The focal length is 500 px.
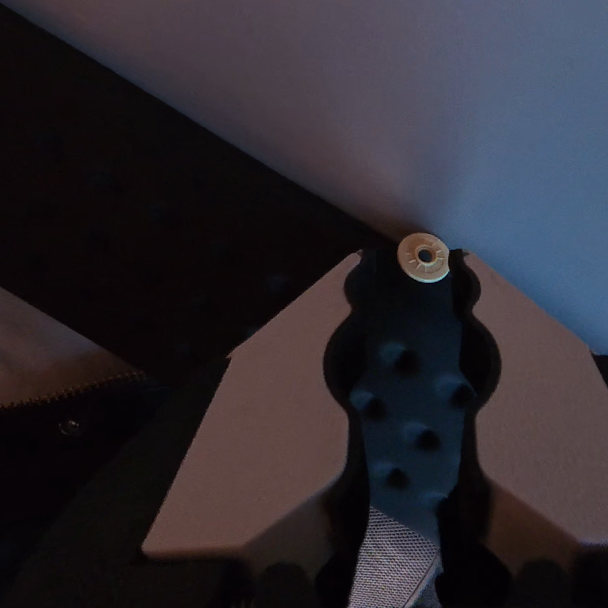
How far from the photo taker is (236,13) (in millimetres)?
157

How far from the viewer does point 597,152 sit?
0.126 metres

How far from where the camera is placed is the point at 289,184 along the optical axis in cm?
16.7

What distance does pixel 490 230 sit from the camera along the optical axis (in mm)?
149

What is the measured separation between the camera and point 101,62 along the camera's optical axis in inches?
7.31

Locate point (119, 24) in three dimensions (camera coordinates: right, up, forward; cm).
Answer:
(-5.3, 8.9, 17.6)

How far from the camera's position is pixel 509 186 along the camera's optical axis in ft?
0.463

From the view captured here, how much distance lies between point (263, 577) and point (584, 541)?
0.130 feet

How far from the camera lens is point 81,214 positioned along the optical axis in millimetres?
190

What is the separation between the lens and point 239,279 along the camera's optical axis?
0.571 feet

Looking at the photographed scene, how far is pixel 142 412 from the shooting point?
0.860 feet

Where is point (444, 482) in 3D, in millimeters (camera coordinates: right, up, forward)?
(51, -62, 169)

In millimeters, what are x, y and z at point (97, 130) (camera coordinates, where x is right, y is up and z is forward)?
(-58, 54, 173)
